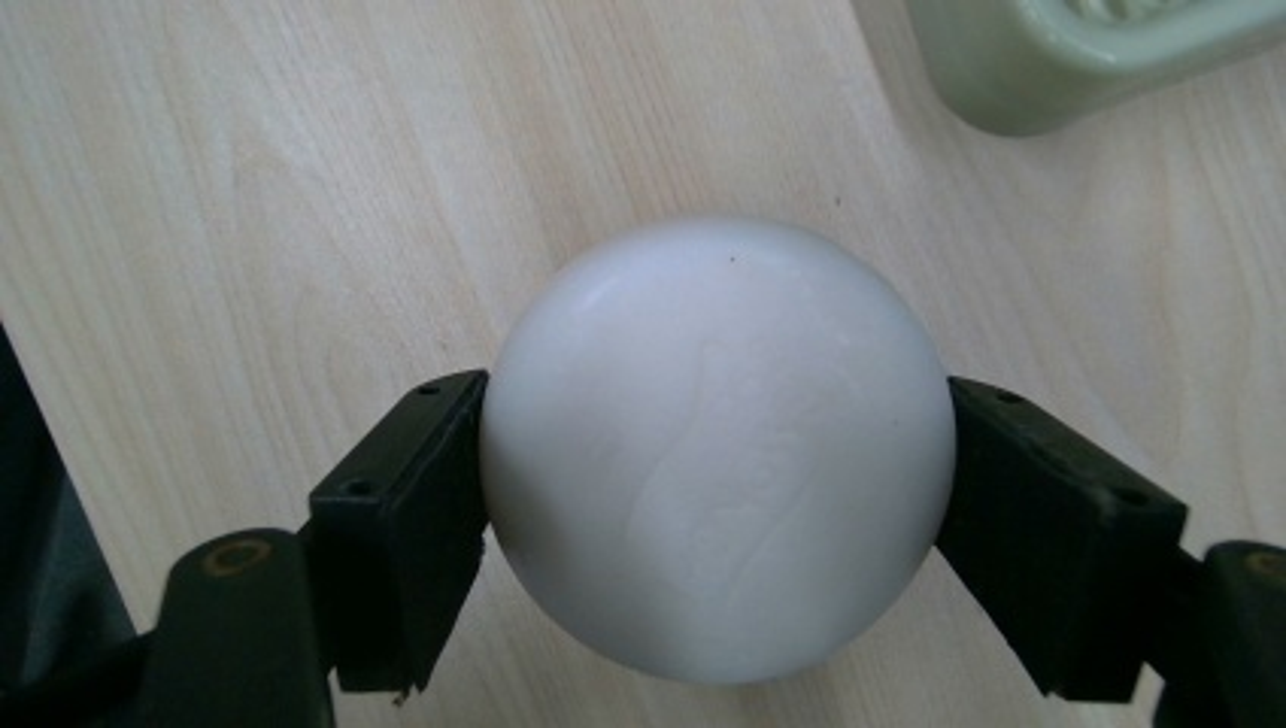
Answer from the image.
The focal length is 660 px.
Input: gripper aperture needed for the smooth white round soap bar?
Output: 6.0 centimeters.
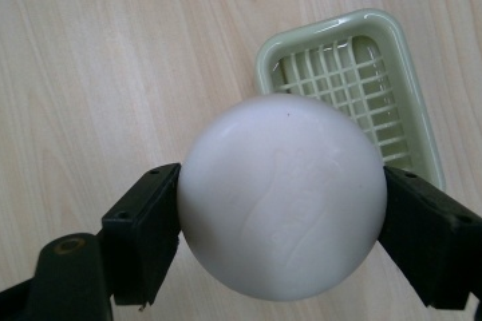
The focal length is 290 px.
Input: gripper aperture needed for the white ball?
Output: 6.0 centimeters.
